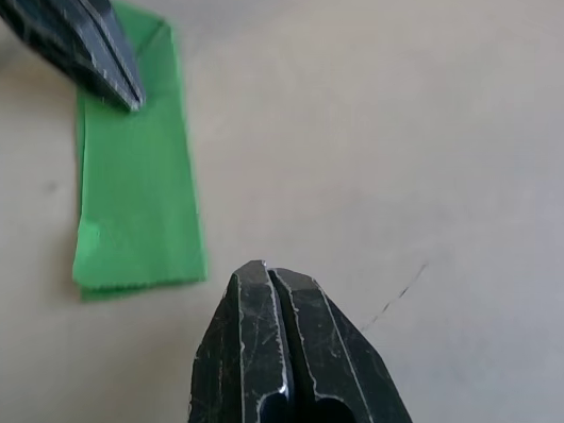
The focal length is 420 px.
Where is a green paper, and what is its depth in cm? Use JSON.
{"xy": [141, 241], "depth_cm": 11.9}
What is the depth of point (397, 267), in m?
0.110
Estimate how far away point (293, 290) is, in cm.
7.7
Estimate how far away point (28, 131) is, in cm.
14.0
